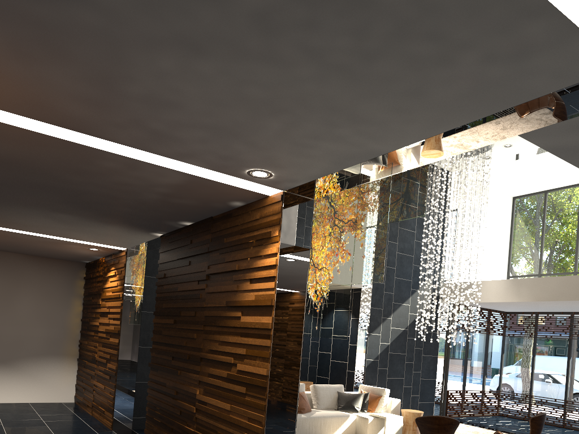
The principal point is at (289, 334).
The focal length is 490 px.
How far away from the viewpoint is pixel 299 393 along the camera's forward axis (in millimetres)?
7970

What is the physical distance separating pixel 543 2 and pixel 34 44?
201 cm

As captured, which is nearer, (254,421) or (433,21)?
(433,21)

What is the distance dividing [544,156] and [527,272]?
3.31 metres

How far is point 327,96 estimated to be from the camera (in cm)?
235

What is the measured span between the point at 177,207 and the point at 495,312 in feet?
34.0

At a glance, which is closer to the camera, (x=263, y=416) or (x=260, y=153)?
(x=260, y=153)

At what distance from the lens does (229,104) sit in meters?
2.51

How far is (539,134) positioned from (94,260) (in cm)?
829

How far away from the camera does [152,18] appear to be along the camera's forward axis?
6.11 ft

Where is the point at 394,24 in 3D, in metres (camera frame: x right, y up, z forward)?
(0.38, 1.13, 1.79)

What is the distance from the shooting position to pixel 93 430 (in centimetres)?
733

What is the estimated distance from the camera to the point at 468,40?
184 centimetres

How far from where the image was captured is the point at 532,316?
12.6 m

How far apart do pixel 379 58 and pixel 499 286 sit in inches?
388

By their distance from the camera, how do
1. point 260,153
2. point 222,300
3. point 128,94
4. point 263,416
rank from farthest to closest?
point 222,300 > point 263,416 > point 260,153 > point 128,94

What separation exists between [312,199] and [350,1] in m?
2.42

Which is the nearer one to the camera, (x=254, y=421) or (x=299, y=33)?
(x=299, y=33)

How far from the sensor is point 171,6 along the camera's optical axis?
70.3 inches

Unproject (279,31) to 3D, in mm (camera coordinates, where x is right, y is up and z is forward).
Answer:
(-40, 1168, 1879)

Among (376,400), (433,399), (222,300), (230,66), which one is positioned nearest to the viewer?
(230,66)

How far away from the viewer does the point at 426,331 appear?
11450 millimetres

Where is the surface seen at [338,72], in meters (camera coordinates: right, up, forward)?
(0.21, 1.15, 2.13)
